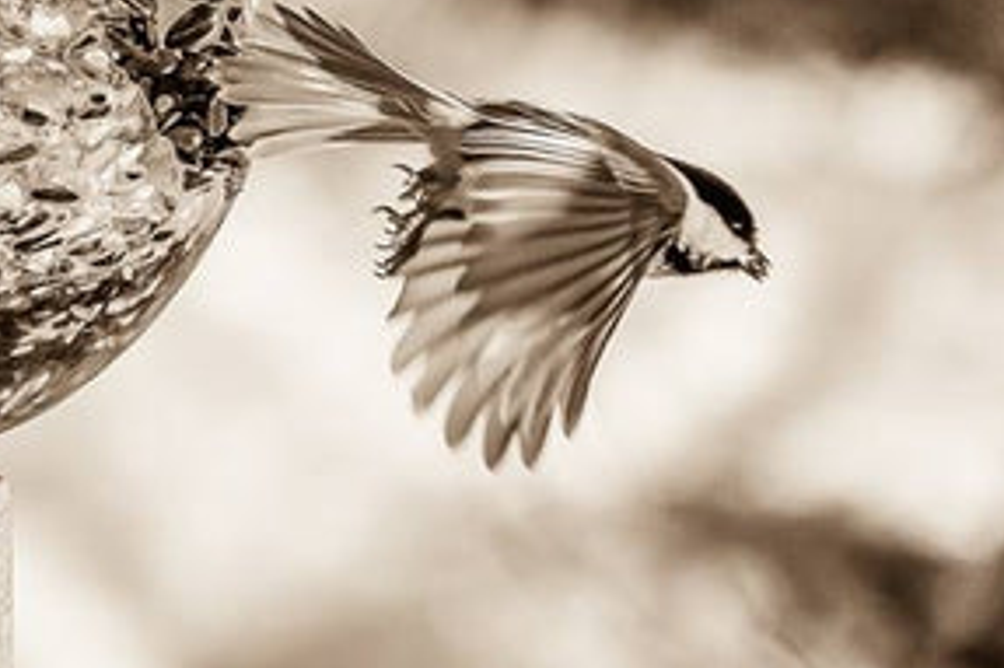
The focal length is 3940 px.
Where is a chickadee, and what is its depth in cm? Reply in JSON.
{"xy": [498, 225], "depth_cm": 84.0}
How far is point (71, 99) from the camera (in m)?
0.840
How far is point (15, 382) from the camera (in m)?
0.872
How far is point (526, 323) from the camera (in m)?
0.842
